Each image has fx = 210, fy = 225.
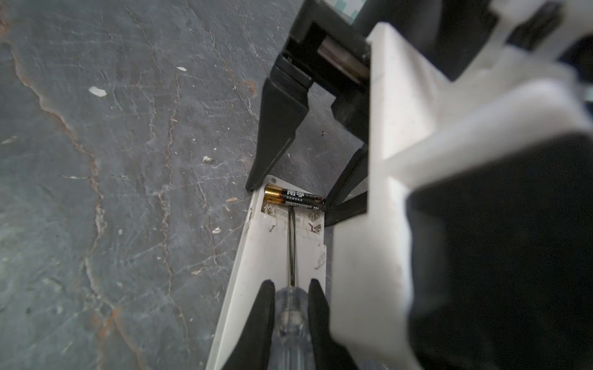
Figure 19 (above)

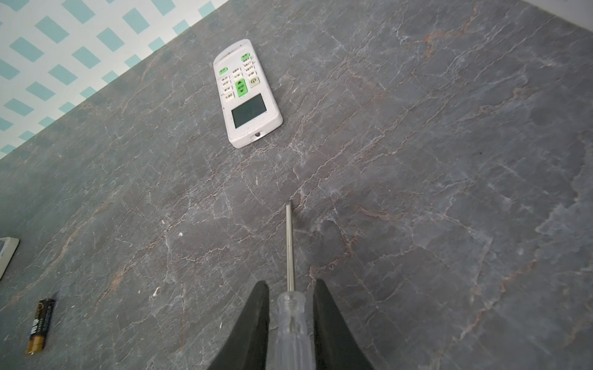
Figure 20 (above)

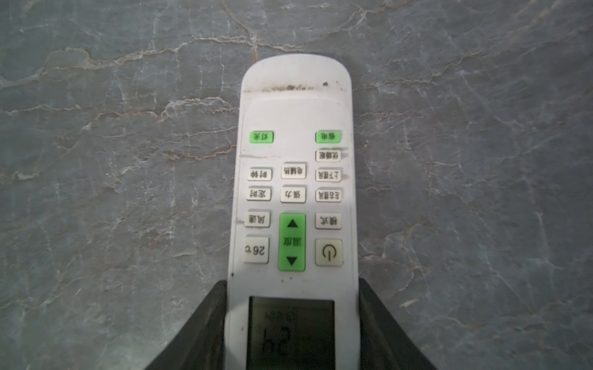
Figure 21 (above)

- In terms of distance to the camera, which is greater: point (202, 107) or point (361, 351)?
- point (202, 107)
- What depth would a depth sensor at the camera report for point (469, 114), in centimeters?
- 11.2 centimetres
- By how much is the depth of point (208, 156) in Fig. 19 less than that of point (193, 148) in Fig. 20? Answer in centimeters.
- 9.5 centimetres
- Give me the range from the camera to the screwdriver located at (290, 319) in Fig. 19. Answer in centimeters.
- 7.3 centimetres
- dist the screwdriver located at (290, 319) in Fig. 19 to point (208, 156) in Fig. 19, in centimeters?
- 11.0 centimetres
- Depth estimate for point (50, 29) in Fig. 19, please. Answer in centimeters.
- 12.8 centimetres
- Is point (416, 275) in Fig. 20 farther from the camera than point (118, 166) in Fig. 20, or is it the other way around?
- point (118, 166) in Fig. 20
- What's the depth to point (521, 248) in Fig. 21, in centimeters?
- 9.8 centimetres
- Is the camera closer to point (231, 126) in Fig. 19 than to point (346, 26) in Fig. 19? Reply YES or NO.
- NO
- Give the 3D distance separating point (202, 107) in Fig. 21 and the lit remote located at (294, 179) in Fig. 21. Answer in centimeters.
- 7.3 centimetres
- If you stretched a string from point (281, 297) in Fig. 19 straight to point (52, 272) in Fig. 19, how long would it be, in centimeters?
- 9.5 centimetres
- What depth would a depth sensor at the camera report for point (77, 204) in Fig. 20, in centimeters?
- 27.3 centimetres
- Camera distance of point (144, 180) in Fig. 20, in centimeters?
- 24.6 centimetres
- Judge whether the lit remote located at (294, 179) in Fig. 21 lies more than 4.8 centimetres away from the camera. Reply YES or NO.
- YES
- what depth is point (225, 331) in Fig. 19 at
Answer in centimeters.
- 10.5 centimetres
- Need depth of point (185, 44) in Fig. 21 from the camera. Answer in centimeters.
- 13.2 centimetres
